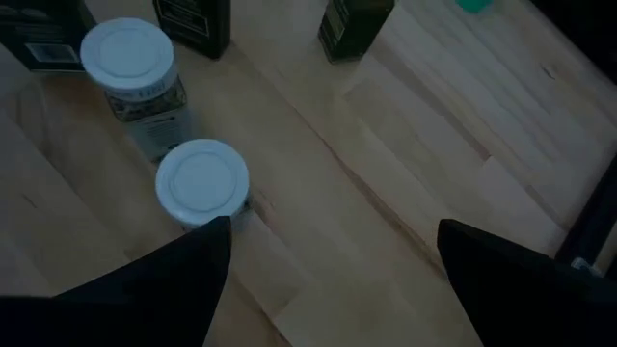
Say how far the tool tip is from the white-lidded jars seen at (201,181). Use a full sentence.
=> Right now, the white-lidded jars seen at (201,181) is 3.1 inches from the gripper tips.
